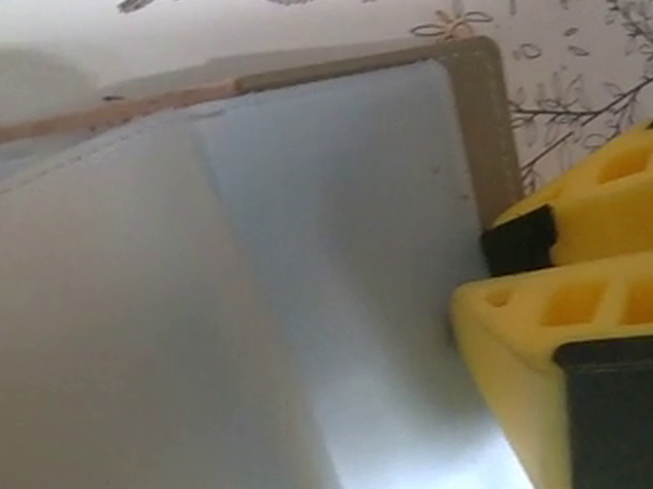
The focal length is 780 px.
pixel (500, 204) depth: 15.5cm
depth at pixel (4, 212): 9.0cm
true distance pixel (4, 212) to pixel (590, 316): 8.2cm
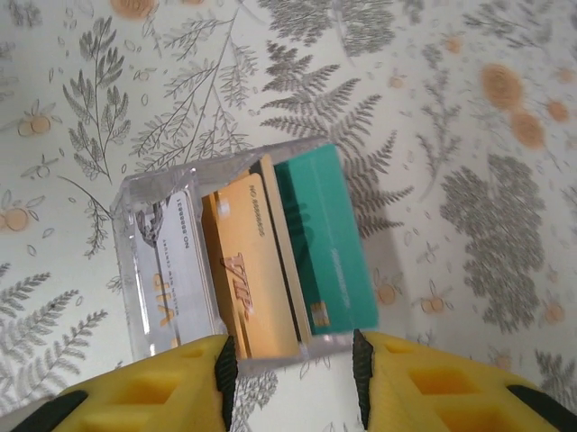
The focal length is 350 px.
the credit cards @ (253, 271) depth: 16.8cm
depth at pixel (489, 261): 24.9cm
true distance pixel (295, 290) to the credit cards @ (253, 271): 2.4cm
